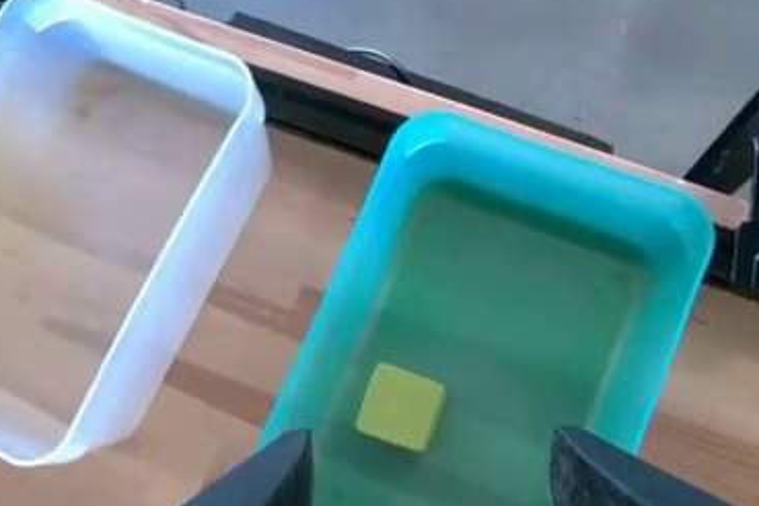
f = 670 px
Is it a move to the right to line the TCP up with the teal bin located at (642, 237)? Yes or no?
Yes.
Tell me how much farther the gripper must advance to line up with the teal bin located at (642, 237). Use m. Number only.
0.192
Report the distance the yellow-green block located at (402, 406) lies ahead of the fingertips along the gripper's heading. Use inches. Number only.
6.1
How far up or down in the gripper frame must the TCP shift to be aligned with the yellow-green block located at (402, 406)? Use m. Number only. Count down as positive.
0.068
